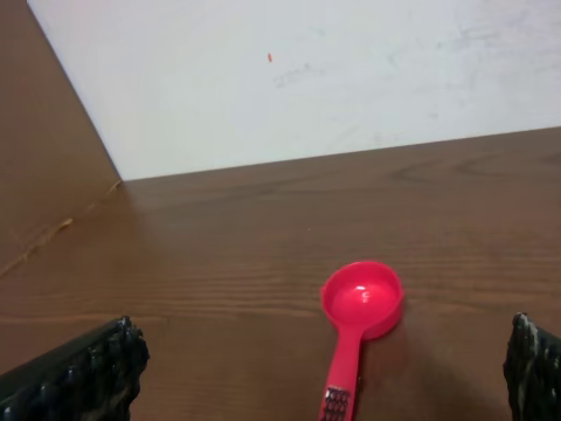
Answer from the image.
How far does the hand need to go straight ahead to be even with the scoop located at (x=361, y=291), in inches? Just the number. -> 7.6
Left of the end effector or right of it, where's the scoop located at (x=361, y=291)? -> right
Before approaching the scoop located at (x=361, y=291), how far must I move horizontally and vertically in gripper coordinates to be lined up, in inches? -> 1.1 to the right; 5.3 down
